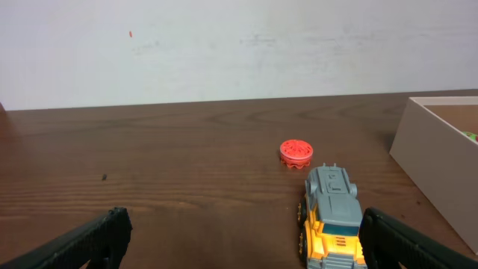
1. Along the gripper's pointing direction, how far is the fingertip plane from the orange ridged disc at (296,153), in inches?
10.2
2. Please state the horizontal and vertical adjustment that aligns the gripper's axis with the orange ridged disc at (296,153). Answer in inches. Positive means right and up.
[+3.4, -4.8]
